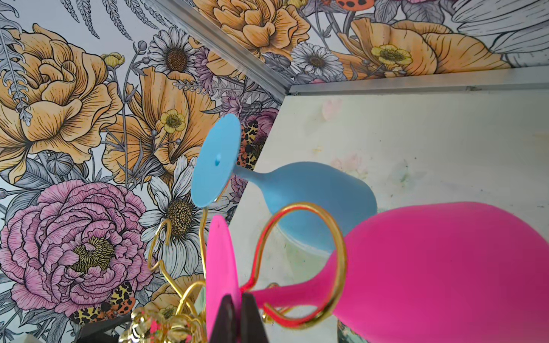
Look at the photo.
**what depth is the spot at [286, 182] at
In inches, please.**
9.2

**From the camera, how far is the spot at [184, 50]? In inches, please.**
23.8

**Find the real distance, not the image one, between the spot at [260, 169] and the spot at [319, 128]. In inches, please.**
7.9

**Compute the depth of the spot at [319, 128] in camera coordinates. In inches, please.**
23.1

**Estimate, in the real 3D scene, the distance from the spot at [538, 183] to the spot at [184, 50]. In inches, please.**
25.6

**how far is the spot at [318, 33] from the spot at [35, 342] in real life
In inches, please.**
23.4

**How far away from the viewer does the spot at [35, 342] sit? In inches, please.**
10.2

